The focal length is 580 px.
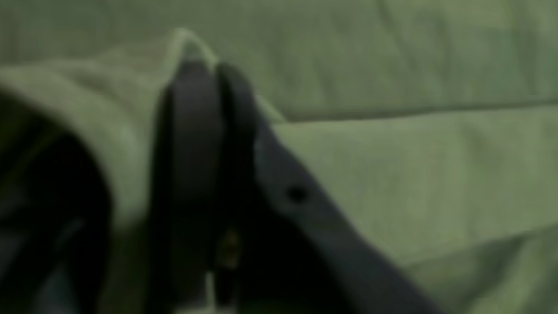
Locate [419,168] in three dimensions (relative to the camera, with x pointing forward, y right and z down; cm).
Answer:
(23.9, 5.3, 0.4)

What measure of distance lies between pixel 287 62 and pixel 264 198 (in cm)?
16.7

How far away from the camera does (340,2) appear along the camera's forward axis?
27.0 centimetres

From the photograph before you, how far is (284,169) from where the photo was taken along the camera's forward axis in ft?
0.304

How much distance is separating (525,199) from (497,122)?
0.127 ft

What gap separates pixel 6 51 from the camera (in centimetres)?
19.8

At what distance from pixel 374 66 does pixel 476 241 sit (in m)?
0.085

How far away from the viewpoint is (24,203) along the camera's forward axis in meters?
0.080

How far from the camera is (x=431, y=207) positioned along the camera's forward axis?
0.780 feet

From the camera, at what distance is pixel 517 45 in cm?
31.4

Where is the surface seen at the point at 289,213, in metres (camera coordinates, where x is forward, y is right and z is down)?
(0.084, 0.001, 0.008)

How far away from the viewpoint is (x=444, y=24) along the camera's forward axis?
295 mm

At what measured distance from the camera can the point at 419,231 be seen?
0.234 m

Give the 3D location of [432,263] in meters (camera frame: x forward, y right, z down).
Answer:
(0.236, 0.057, 0.041)

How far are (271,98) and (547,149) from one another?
0.132m

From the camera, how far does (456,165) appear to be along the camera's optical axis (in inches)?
9.75
